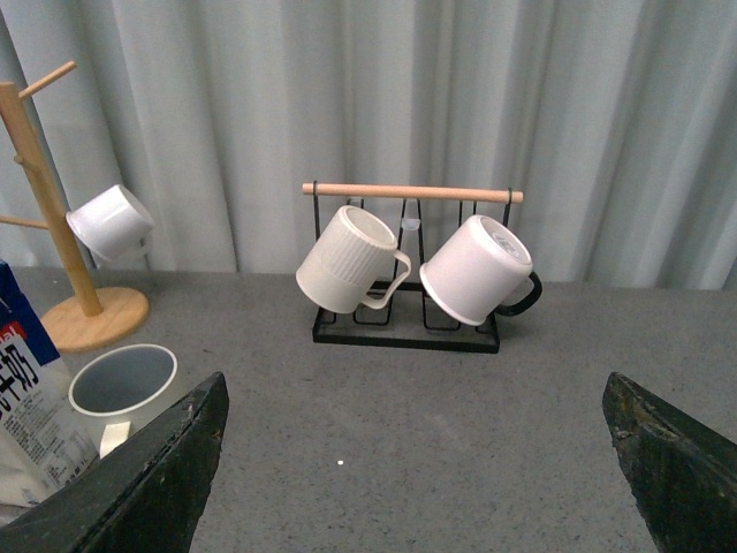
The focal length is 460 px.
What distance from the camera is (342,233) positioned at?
47.6 cm

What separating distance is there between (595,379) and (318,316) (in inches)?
13.08

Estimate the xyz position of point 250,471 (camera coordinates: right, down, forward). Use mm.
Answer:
(-106, 169, 405)

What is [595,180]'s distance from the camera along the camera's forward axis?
61.0cm

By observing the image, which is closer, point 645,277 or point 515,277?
point 515,277

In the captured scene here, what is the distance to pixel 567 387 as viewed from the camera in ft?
1.629

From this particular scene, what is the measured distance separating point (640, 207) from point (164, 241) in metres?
0.699

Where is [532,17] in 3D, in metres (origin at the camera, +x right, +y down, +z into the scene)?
(0.190, -0.307, 0.528)

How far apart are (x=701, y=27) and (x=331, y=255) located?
503 millimetres

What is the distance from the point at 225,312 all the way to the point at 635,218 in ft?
1.951

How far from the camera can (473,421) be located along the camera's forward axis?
45.6 cm

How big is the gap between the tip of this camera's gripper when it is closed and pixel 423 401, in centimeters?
39.6

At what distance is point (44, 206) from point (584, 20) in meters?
0.656

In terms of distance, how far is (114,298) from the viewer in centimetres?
63.0

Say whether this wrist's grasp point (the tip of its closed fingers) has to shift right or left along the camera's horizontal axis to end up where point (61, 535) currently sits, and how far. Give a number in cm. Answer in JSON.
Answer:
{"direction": "left", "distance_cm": 4.7}

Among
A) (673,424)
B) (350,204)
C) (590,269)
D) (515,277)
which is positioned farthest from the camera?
(590,269)

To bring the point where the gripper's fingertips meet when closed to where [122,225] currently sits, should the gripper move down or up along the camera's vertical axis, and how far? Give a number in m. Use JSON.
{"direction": "up", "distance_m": 0.089}

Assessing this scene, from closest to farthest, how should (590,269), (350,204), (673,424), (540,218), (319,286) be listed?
(673,424), (319,286), (350,204), (540,218), (590,269)

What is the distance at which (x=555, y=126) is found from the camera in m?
0.606

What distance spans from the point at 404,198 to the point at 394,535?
34.6 cm

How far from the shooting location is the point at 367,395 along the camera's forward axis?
486mm

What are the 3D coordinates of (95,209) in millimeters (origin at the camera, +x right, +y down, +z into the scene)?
(-316, -84, 523)

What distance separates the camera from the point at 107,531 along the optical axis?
0.061 metres

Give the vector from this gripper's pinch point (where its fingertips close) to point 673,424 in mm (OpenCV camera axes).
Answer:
(45, 2, -21)

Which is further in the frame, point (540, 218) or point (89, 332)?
point (540, 218)

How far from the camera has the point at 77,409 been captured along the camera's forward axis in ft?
1.126

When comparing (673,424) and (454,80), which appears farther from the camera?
(454,80)
